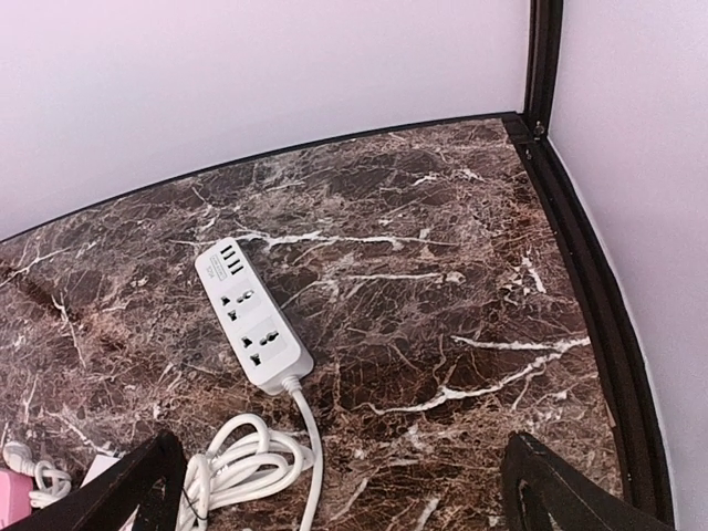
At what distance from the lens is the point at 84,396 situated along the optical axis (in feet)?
1.113

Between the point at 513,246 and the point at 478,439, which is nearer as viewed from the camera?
the point at 478,439

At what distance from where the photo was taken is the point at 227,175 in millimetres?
475

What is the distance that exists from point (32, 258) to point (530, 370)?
747 mm

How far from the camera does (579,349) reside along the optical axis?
10.19 inches

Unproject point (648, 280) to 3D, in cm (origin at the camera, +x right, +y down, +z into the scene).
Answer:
(26.5, 1.2, 25.6)

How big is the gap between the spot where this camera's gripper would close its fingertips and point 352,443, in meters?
0.190

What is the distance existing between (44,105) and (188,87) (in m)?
0.239

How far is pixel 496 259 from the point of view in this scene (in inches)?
12.64

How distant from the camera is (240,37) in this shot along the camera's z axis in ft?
1.197

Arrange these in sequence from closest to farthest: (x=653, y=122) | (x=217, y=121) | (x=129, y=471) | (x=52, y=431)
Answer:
(x=129, y=471)
(x=653, y=122)
(x=52, y=431)
(x=217, y=121)

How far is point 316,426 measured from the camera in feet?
0.913

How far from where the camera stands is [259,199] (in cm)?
43.3

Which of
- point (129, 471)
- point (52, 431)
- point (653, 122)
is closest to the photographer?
point (129, 471)

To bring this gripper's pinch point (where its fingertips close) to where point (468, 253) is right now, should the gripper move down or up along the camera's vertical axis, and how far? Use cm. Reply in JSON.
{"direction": "up", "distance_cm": 6.3}

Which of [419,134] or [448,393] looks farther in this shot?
[419,134]

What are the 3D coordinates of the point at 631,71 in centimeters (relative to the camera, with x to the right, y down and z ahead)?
(24.3, -16.5, 22.7)

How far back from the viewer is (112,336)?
1.230 feet

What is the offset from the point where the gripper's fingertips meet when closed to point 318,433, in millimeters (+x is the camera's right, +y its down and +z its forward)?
(-20, 76, 177)

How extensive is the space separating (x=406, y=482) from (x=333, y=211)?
0.269 m

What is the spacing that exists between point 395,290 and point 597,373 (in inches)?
7.38

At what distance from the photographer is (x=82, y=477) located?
286mm

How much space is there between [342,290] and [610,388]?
247mm

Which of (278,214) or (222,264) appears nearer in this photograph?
(222,264)

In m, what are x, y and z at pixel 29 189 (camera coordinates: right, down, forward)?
(-0.578, -0.141, 0.521)

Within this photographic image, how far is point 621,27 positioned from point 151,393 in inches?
21.57

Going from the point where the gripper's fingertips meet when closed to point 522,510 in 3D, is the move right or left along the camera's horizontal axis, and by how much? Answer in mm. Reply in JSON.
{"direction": "right", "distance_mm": 47}
